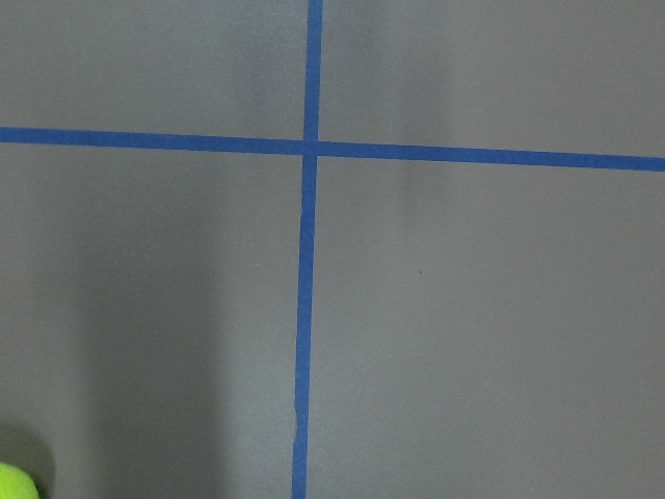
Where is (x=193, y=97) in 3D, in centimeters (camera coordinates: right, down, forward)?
(-9.4, -10.2, 32.5)

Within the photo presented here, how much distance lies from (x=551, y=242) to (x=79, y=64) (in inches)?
13.75

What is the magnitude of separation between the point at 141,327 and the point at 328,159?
173mm

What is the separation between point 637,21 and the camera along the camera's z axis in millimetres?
348

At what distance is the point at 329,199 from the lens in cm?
33.4

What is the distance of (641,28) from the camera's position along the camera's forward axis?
1.144ft

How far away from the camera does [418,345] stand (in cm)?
34.3

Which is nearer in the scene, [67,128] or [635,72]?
[67,128]

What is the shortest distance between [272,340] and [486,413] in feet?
0.540

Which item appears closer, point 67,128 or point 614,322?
point 67,128

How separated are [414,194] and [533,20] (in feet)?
0.499

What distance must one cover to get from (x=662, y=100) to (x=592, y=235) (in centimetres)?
11.3

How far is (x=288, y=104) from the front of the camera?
330 mm

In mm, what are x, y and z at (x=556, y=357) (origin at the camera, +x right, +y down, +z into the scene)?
(165, 80, 352)

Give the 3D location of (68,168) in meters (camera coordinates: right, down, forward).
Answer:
(-0.177, -0.053, 0.319)

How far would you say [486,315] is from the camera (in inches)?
13.64

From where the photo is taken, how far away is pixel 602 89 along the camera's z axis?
0.348m

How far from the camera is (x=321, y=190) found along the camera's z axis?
0.334m

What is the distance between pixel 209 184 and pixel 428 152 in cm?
15.4

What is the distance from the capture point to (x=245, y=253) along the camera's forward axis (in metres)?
0.331
